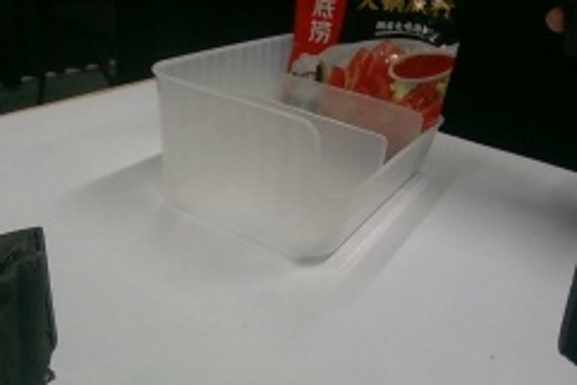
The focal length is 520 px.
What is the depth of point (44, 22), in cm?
234.5
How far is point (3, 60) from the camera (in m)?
2.281
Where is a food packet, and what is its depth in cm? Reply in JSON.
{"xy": [377, 44], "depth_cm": 42.6}
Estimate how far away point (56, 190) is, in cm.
36.4
